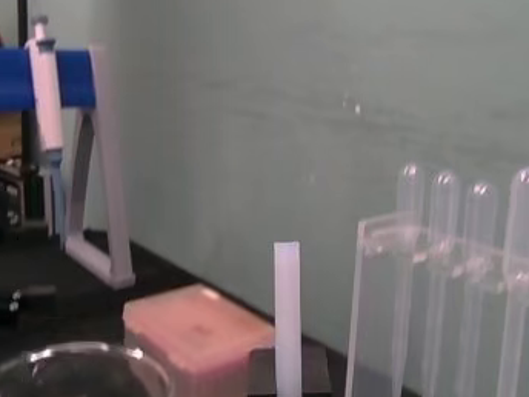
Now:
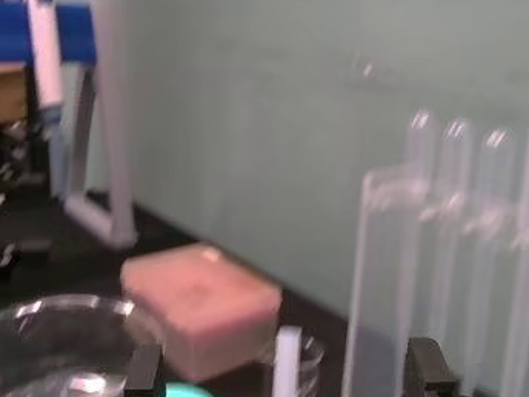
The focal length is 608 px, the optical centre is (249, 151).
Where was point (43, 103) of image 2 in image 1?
[44, 147]
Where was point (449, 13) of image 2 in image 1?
[435, 54]
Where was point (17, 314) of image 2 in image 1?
[30, 360]
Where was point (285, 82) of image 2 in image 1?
[277, 120]
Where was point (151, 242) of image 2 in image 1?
[149, 280]
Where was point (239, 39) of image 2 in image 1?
[231, 78]
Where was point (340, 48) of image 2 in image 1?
[331, 88]
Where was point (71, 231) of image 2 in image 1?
[71, 272]
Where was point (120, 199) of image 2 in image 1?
[118, 239]
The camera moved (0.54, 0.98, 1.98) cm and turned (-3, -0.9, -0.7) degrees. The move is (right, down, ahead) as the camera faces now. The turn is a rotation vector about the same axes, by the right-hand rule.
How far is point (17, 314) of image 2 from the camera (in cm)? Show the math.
Match in image 1: (30, 360)
Lens distortion: small
Corrected for the turn = (30, 360) rotated by (3, 0.9, 0.7) degrees = (42, 321)
Parallax in x = 42 - 17 = 25 px
Pixels from centre = 42 - 249 = -207 px
Depth = (focal length * move right - pixels from centre * move ahead) / parallax = (608 * 0.54 - (-207) * 1.98) / 25 = (328.32 - (-409.86)) / 25 = 738.18 / 25 = 29.5 cm
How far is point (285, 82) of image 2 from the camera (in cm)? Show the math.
Match in image 1: (277, 120)
Lens distortion: small
Corrected for the turn = (277, 120) rotated by (3, 0.9, 0.7) degrees = (287, 88)
Parallax in y = 88 - 82 = 6 px, too small to triangulate
Depth ~ 98.3 cm
